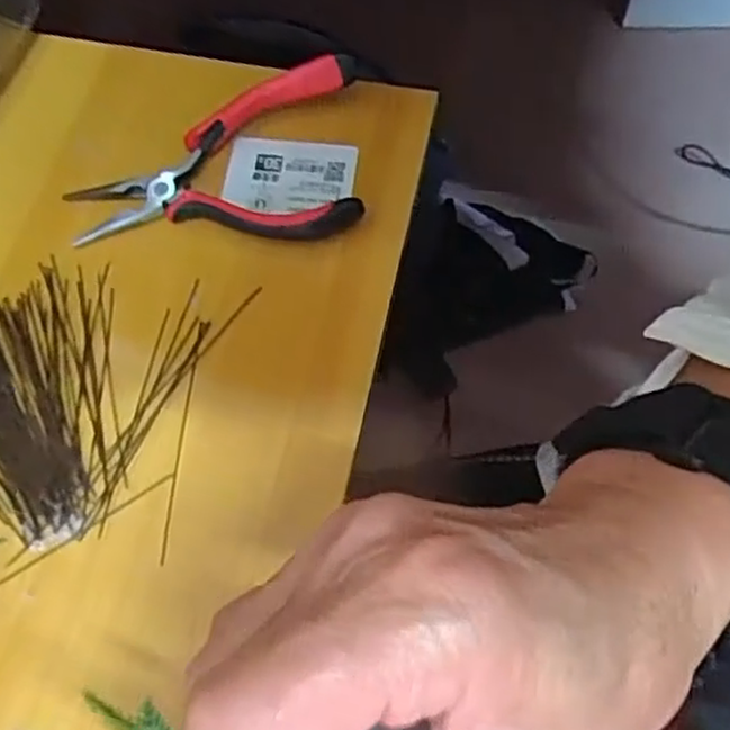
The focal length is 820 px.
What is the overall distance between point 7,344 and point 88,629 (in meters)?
0.12

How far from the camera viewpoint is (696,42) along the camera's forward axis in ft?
3.59

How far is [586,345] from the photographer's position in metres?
0.87

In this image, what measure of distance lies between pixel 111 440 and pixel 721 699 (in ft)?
0.74

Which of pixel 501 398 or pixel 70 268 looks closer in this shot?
pixel 70 268

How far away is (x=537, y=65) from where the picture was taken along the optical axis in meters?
1.01

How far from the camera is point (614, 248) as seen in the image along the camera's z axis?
0.93m

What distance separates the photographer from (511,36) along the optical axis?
1.00m

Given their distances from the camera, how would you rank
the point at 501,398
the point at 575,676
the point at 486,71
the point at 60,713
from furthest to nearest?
the point at 486,71 → the point at 501,398 → the point at 60,713 → the point at 575,676

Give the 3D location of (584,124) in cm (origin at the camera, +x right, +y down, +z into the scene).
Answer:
(27.2, -29.9, 101.5)

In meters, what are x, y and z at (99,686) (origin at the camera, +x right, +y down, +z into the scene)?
(-0.091, 0.110, 0.283)

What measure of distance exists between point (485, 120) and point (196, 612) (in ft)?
2.68

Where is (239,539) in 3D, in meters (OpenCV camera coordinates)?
(-0.047, 0.066, 0.310)

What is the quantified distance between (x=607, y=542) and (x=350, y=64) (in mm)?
278

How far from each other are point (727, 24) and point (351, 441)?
1.02 meters

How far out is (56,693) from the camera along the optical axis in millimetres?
282

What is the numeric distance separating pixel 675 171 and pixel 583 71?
6.70 inches

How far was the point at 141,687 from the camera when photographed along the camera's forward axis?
28.3cm

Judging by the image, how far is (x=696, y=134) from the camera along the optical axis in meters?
0.99

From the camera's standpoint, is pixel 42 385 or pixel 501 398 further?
pixel 501 398

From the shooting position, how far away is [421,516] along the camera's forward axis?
163 mm

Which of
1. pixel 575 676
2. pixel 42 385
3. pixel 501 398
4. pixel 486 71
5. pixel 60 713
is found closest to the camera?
pixel 575 676

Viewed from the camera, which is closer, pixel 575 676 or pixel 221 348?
pixel 575 676
